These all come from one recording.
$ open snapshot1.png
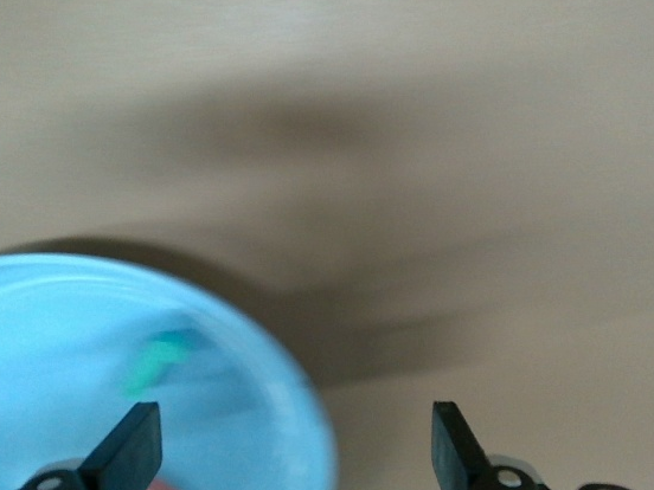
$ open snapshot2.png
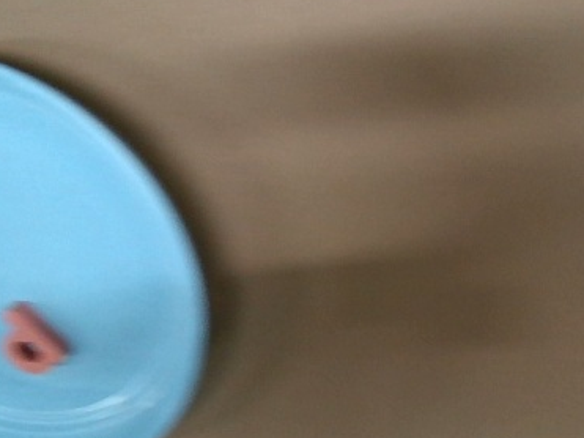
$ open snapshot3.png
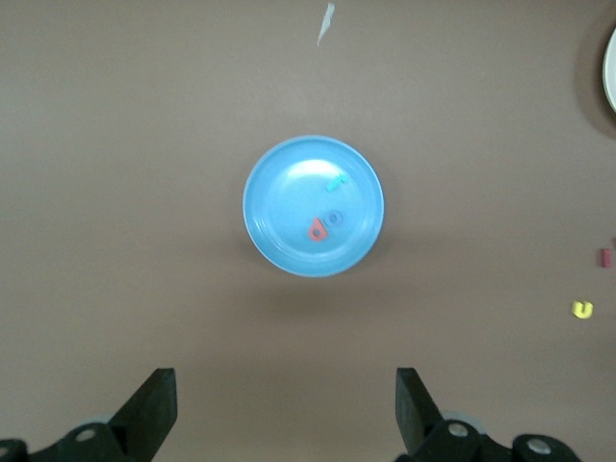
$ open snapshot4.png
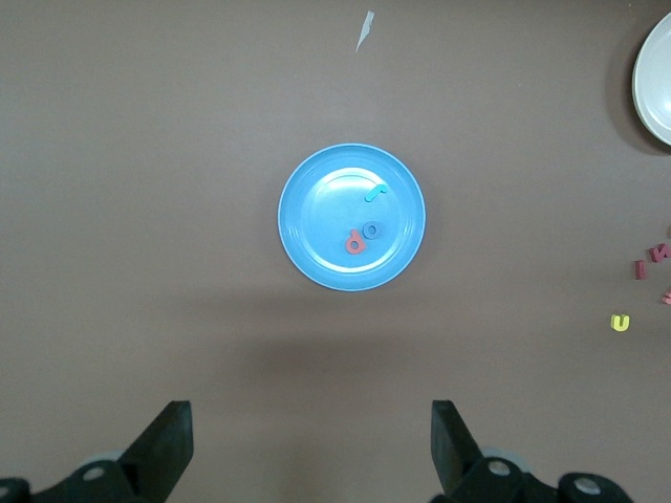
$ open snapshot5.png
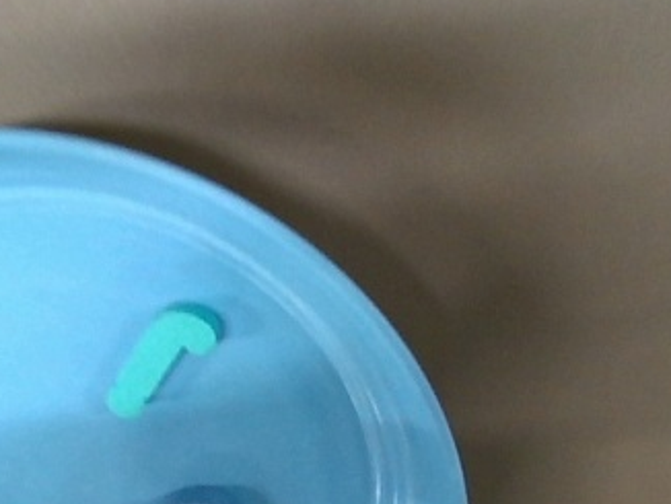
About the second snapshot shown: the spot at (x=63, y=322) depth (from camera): 11.0 in.
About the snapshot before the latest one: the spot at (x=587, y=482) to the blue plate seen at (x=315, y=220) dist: 19.1 in.
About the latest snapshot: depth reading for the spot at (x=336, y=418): 7.4 in.
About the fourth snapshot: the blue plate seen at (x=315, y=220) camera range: 22.1 in.
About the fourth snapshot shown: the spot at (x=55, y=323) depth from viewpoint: 22.3 in.
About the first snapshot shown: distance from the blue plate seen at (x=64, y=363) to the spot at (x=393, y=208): 5.9 in.
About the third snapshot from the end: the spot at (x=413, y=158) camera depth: 21.0 in.
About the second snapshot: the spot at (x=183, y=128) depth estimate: 9.6 in.
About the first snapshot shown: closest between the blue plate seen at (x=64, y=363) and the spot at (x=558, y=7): The spot at (x=558, y=7).
